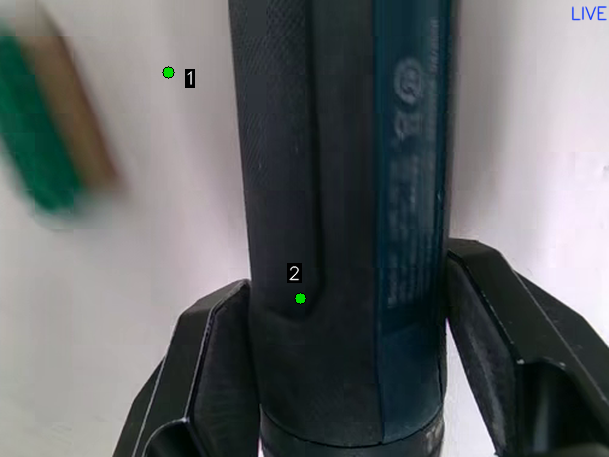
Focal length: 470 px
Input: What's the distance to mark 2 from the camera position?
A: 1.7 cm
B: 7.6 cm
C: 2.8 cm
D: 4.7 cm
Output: B
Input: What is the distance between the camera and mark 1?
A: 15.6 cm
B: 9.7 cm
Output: B
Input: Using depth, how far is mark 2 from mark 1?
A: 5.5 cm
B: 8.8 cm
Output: A
